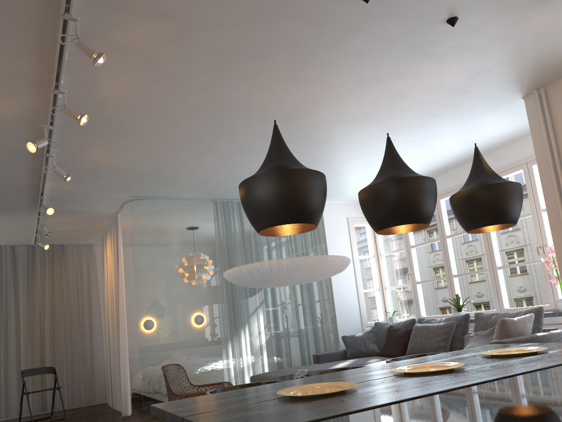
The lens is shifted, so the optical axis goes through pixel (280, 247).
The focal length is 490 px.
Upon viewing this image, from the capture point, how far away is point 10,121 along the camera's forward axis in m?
3.80

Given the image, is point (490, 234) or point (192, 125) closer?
point (192, 125)

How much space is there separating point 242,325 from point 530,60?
4.41m

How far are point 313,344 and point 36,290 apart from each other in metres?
4.71

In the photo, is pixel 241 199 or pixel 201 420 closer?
pixel 201 420

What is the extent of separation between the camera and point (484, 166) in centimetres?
291

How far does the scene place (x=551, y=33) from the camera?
3.42 metres

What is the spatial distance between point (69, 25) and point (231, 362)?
4537 mm

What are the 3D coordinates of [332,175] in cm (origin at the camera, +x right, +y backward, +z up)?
(65, -616, 92)

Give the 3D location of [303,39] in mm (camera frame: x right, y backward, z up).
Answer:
(144, -3148, 1349)

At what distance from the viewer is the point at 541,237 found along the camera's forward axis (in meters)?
5.34

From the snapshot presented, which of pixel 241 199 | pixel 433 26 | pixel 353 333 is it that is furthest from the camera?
pixel 353 333

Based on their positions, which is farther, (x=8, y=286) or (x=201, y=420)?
(x=8, y=286)

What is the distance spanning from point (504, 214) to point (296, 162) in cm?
133

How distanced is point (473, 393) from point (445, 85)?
400 cm

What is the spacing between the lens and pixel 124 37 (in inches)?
115

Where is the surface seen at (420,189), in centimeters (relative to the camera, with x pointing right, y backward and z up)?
(69, -241, 29)

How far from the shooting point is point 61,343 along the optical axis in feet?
26.5

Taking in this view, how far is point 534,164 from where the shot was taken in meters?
5.39

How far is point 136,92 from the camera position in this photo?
3572 millimetres

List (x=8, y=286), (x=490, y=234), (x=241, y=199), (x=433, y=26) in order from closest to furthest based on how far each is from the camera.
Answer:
(x=241, y=199)
(x=433, y=26)
(x=490, y=234)
(x=8, y=286)

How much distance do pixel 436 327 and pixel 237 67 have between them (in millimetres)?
3826

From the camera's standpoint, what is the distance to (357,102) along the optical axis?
4165 mm
